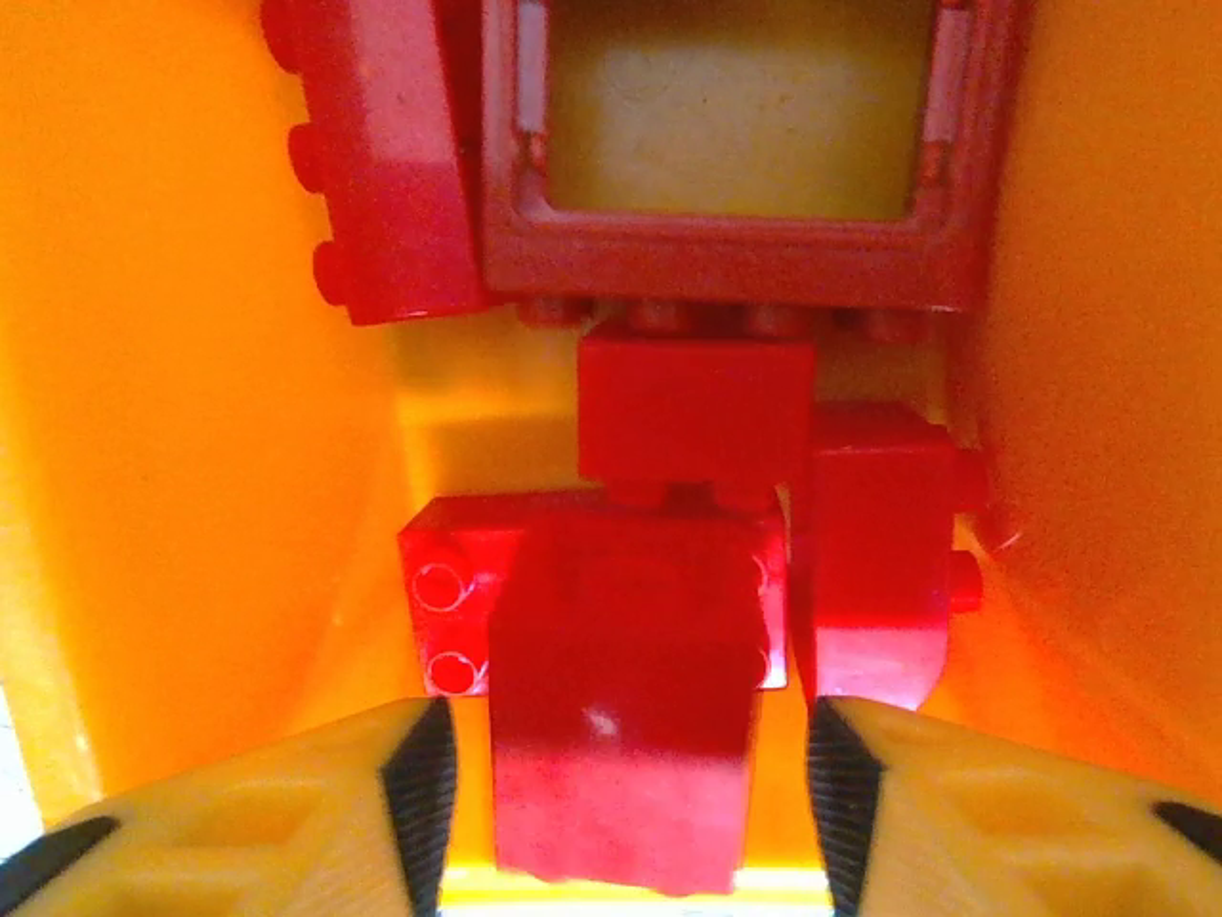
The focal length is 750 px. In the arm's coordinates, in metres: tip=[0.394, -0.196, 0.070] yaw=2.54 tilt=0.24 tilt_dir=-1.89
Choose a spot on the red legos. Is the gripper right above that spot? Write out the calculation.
Red legos: pixel (692, 411)
Going straight down, the gripper lands at: (631, 730)
Offset right in the picture ≈ 0.008 m
Offset up in the picture ≈ 0.037 m
Picture right, in the arm's axes = (cos(yaw), sin(yaw)) = (cos(2.54), sin(2.54)) = (-0.824, 0.566)
Picture up, in the arm's axes = (-sin(yaw), cos(yaw)) = (-0.566, -0.824)
Move = offset right · picture right + offset up · picture up = 0.008 · (-0.824, 0.566) + 0.037 · (-0.566, -0.824) = (-0.028, -0.026) m
New position = tip + move = (0.394, -0.196) + (-0.028, -0.026) = (0.366, -0.222) m
Length of the move = √((-0.028)² + (-0.026)²) = 0.038 m
Lined up (within 0.02 m)? 0.038 ≥ 0.02, so no
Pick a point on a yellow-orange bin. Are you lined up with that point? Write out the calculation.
Yellow-orange bin: pixel (174, 381)
Going straight down, the gripper lands at: (631, 730)
Offset right in the picture ≈ -0.048 m
Offset up in the picture ≈ 0.046 m
Picture right, in the arm's axes = (cos(yaw), sin(yaw)) = (cos(2.54), sin(2.54)) = (-0.824, 0.566)
Picture up, in the arm's axes = (-sin(yaw), cos(yaw)) = (-0.566, -0.824)
Move = offset right · picture right + offset up · picture up = -0.048 · (-0.824, 0.566) + 0.046 · (-0.566, -0.824) = (0.014, -0.065) m
New position = tip + move = (0.394, -0.196) + (0.014, -0.065) = (0.408, -0.261) m
Length of the move = √(0.014² + (-0.065)²) = 0.066 m
Lined up (within 0.02 m)? 0.066 ≥ 0.02, so no
